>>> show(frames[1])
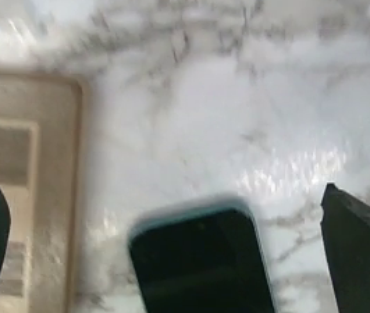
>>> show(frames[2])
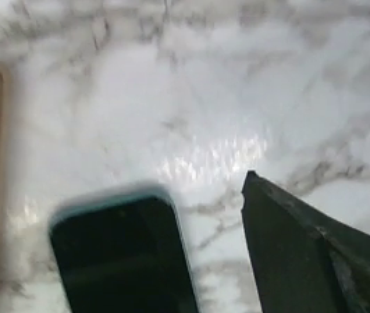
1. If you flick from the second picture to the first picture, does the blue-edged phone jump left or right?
Right.
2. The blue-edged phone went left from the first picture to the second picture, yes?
Yes.
